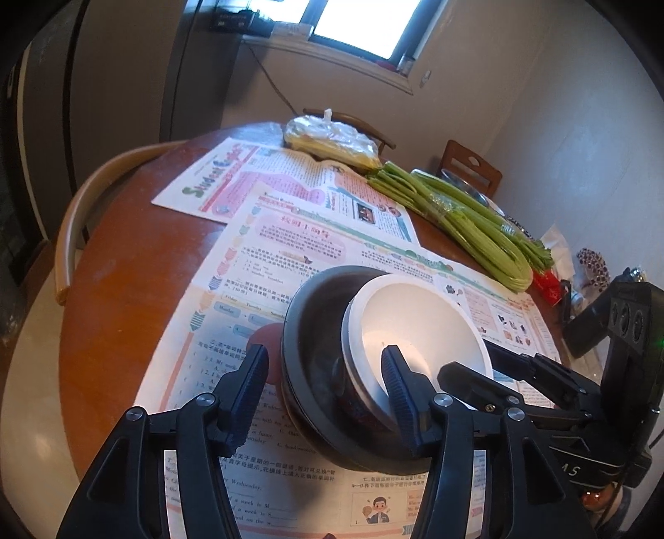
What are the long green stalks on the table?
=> Celery-like vegetables
Give me the depth of the round wooden table near <125, 290>. A rough figure will do. Write numbers in words.
=> seventeen centimetres
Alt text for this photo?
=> Black robot grippers reach toward stacked bowls on a newspaper-covered wooden table, with green stalks of vegetables behind.
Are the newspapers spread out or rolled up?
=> They are spread out over the table.
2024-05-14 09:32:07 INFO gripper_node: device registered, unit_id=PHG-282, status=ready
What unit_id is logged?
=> PHG-282
